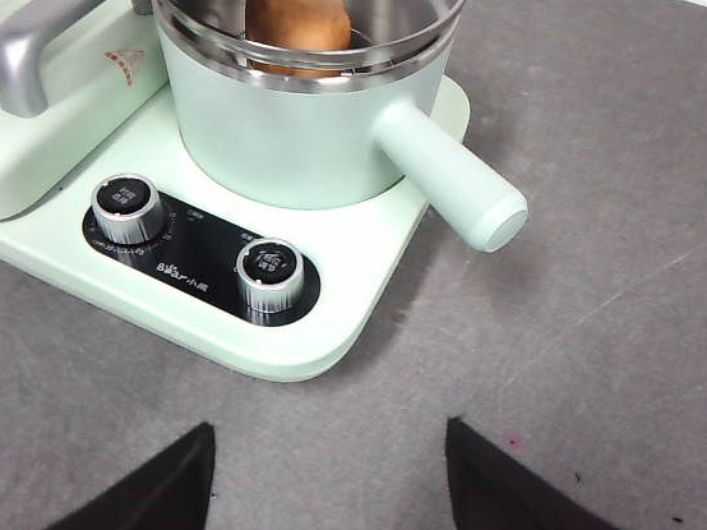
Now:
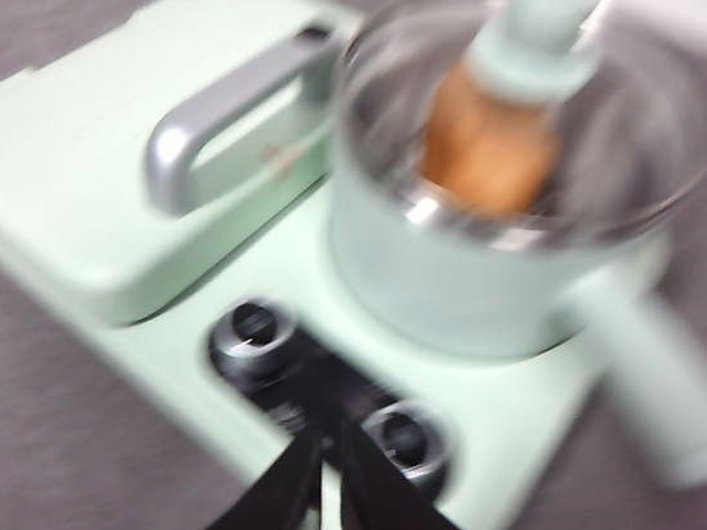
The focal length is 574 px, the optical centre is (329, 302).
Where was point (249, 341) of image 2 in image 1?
[118, 214]
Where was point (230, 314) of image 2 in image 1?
[98, 194]
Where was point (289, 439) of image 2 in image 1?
[169, 289]
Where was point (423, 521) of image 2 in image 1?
on the gripper
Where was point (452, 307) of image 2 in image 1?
[288, 153]
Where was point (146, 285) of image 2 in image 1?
[15, 178]
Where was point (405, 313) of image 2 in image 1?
[254, 170]
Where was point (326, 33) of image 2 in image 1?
out of view
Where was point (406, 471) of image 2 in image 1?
[266, 288]
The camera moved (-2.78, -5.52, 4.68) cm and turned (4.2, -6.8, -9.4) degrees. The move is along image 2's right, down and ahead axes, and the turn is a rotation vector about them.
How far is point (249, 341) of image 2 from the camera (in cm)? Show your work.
In image 1: (118, 214)
Lens distortion: small
With the camera's turn undone = (118, 214) rotated by (-4.2, 6.8, 9.4) degrees = (207, 232)
Shift in y = 232 - 341 = -109 px
Pixels from centre = 232 - 302 = -70 px
Depth = (focal length * move down - pixels from centre * move ahead) / shift = (574 * (-5.52) - (-70) * 4.68) / (-109) = (-3168.48 - (-327.6)) / (-109) = -2840.88 / (-109) = 26.1 cm
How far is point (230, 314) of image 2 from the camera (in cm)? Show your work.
In image 1: (98, 194)
Lens distortion: small
With the camera's turn undone = (98, 194) rotated by (-4.2, 6.8, 9.4) degrees = (192, 211)
Shift in y = 211 - 314 = -103 px
Pixels from centre = 211 - 302 = -91 px
Depth = (focal length * move down - pixels from centre * move ahead) / shift = (574 * (-5.52) - (-91) * 4.68) / (-103) = (-3168.48 - (-425.88)) / (-103) = -2742.6 / (-103) = 26.6 cm
